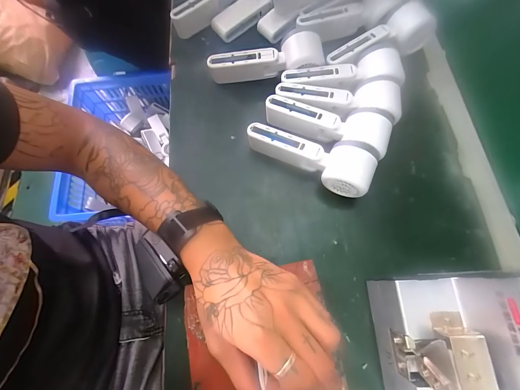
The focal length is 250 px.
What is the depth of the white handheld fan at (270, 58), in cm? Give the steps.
Opposite edges: (210, 74), (322, 46)
Actual size ≈ 16.9 cm
Size in pixels = √((322 - 210)² + (74 - 46)²) = 115 px
Distance = focal length × actual size / size in pixels = 250 × 16.9 / 115 = 36.7 cm
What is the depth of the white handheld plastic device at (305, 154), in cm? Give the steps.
Opposite edges: (248, 137), (372, 179)
Actual size ≈ 17.0 cm
Size in pixels = √((372 - 248)² + (179 - 137)²) = 131 px
Distance = focal length × actual size / size in pixels = 250 × 17.0 / 131 = 32.4 cm
